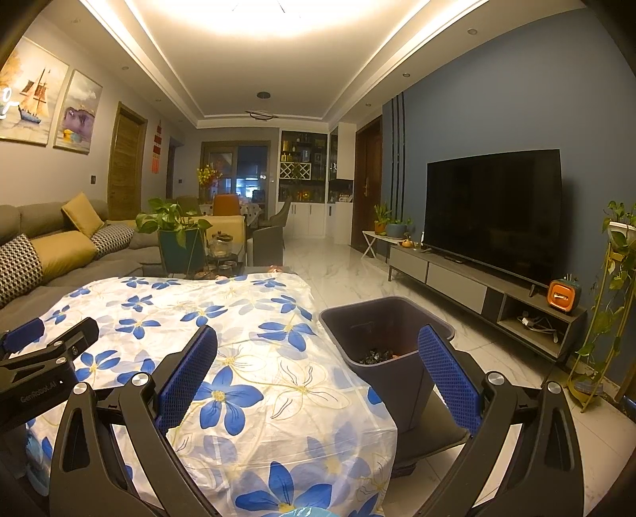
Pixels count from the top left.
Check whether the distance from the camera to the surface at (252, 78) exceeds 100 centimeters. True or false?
true

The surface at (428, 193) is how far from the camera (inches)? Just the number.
85.1

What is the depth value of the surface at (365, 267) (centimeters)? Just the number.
313.3

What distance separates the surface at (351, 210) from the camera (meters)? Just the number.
4.732

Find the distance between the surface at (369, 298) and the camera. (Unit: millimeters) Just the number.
2098

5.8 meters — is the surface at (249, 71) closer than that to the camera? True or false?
true

